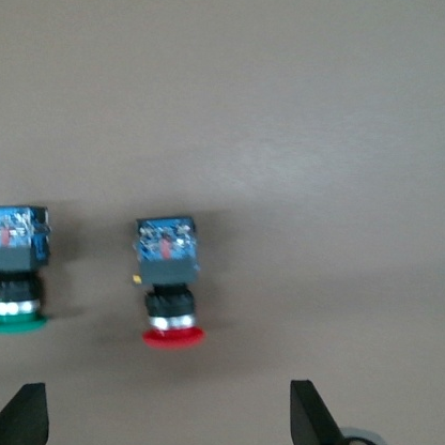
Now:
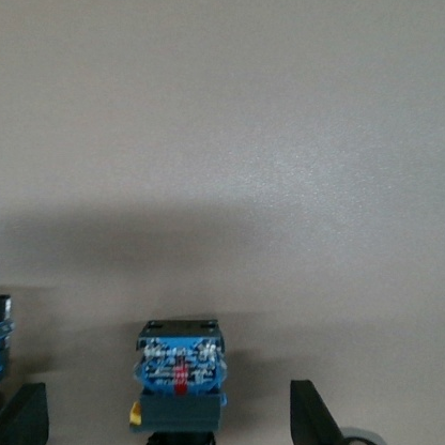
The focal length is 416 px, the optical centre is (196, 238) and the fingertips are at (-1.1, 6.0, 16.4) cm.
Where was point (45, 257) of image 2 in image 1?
[71, 178]
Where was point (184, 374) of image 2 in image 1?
[167, 245]
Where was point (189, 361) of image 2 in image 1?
[169, 235]
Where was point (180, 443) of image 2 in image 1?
[166, 292]
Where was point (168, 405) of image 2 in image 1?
[157, 266]
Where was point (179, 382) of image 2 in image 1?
[164, 250]
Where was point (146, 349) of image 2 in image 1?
[141, 228]
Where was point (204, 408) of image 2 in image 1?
[182, 267]
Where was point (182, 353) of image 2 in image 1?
[165, 230]
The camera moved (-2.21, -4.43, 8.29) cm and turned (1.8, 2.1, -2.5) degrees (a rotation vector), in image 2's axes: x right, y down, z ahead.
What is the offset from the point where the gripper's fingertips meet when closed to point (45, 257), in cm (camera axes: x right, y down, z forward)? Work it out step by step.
In image 1: (71, 178)
Lens distortion: small
With the camera's turn undone = (71, 178) rotated by (-1.8, -2.1, 2.5) degrees = (57, 185)
Shift in y = 185 − 257 = -72 px
Pixels from centre = 185 − 238 = -53 px
Depth = (focal length × move down − pixels from centre × move ahead) ÷ shift = (416 × (-4.43) − (-53) × 8.29) ÷ (-72) = (-1842.88 − (-439.37)) ÷ (-72) = -1403.51 ÷ (-72) = 19.5 cm
Right of the camera = (x − centre x) × depth ÷ focal length = (45 − 196) × 19.5 ÷ 416 = -7.1 cm
Down from the camera = (y − centre y) × depth ÷ focal length = (257 − 238) × 19.5 ÷ 416 = 0.9 cm
Offset = (right, down, depth) − fingertips = (-7.1, 0.9, 19.5) − (-1.1, 6.0, 16.4) = (-6.0, -5.1, 3.1) cm
Would the fingertips close on that exact spot? no
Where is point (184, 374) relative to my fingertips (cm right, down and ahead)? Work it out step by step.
In image 1: (167, 245)
Lens distortion: small
With the camera's turn undone = (167, 245) rotated by (-1.8, -2.1, 2.5) degrees = (151, 257)
Shift in y = 257 − 374 = -117 px
Pixels from centre = 257 − 238 = 19 px
Depth = (focal length × move down − pixels from centre × move ahead) ÷ shift = (416 × (-4.43) − 19 × 8.29) ÷ (-117) = (-1842.88 − 157.51) ÷ (-117) = -2000.39 ÷ (-117) = 17.1 cm
Right of the camera = (x − centre x) × depth ÷ focal length = (184 − 196) × 17.1 ÷ 416 = -0.5 cm
Down from the camera = (y − centre y) × depth ÷ focal length = (374 − 238) × 17.1 ÷ 416 = 5.6 cm
Offset = (right, down, depth) − fingertips = (-0.5, 5.6, 17.1) − (-1.1, 6.0, 16.4) = (0.6, -0.4, 0.7) cm
Would the fingertips close on that exact spot? maybe
